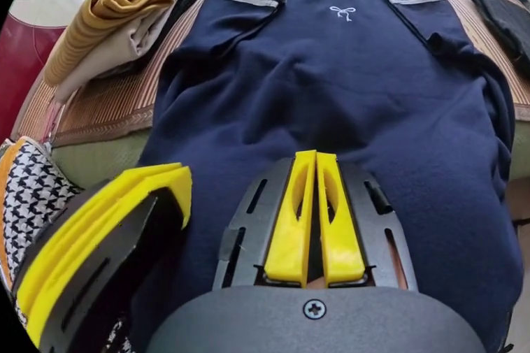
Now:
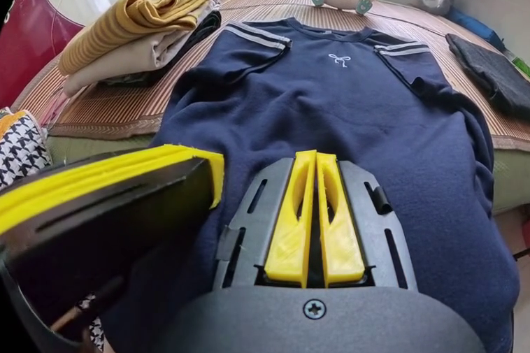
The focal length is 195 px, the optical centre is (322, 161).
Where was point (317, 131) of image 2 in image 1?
[318, 107]
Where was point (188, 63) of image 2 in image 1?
[173, 40]
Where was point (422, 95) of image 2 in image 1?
[440, 54]
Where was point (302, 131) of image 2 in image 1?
[301, 109]
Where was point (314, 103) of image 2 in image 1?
[315, 71]
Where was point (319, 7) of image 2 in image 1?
out of view
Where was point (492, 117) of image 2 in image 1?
[516, 82]
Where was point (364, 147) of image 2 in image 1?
[372, 123]
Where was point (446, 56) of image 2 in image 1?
[465, 5]
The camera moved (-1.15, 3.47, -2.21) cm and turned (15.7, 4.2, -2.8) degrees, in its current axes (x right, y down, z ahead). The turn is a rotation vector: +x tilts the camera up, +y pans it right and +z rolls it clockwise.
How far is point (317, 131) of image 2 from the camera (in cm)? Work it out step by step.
Same point in image 1: (318, 107)
Lens distortion: small
Without the rotation = (318, 107) rotated by (-15.7, -4.2, 2.8) degrees = (305, 161)
Disparity in y = 161 − 131 = 30 px
Pixels from centre = 161 − 161 = 0 px
Depth = (focal length × move down − pixels from centre × move ahead) ÷ disparity = (195 × 3.47 − 0 × (-2.21)) ÷ 30 = (676.65 − 0) ÷ 30 = 676.65 ÷ 30 = 22.6 cm
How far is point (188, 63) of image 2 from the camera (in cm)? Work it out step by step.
Same point in image 1: (173, 40)
Lens distortion: too large to triangulate
Depth by eye ≈ 30.4 cm
